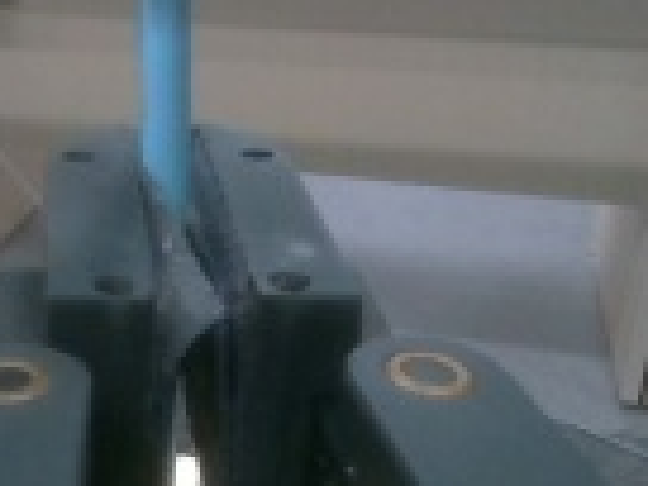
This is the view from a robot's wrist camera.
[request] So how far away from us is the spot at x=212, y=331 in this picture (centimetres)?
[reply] 8.5 cm
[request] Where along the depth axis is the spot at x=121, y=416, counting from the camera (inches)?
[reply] 3.2 in
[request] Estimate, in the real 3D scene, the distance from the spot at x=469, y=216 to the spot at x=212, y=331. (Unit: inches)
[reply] 92.3 in
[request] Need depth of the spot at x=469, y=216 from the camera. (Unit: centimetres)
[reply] 240.9 cm
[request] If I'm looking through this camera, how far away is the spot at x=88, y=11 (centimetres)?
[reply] 158.7 cm
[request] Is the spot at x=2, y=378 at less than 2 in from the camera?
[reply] no
